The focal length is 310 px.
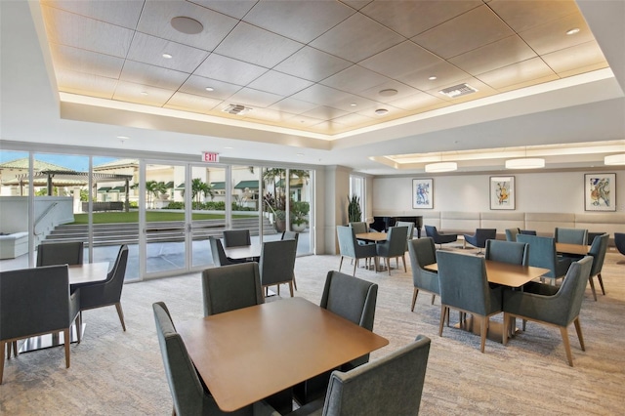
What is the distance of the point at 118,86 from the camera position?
3461 millimetres

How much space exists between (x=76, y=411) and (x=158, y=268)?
4319 millimetres

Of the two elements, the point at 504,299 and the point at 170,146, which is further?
the point at 170,146

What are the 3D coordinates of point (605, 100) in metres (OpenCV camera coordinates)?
(2.87, -1.06, 3.02)

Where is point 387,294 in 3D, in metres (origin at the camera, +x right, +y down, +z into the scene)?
(1.21, 1.40, 5.01)

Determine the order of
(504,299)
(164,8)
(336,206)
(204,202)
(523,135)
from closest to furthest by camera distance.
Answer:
(164,8), (504,299), (523,135), (204,202), (336,206)

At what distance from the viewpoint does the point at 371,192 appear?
457 inches

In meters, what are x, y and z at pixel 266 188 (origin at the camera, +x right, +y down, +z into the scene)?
(-1.18, -0.48, 7.84)

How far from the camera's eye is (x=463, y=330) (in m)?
3.61

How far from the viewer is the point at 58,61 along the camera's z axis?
2.84m

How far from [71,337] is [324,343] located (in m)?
3.29

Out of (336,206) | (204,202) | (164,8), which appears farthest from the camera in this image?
(336,206)

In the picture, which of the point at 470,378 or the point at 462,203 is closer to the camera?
the point at 470,378

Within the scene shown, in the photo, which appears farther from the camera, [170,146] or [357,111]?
[170,146]

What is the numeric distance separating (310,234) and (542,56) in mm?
6698

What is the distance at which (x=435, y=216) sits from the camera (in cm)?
1051

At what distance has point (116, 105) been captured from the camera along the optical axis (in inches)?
153

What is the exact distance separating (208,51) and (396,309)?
387 centimetres

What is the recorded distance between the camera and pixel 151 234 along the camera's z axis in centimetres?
611

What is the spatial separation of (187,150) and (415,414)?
18.6 ft

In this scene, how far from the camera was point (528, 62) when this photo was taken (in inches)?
117

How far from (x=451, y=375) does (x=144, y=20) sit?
12.3 ft

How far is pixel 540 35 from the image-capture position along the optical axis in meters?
2.51
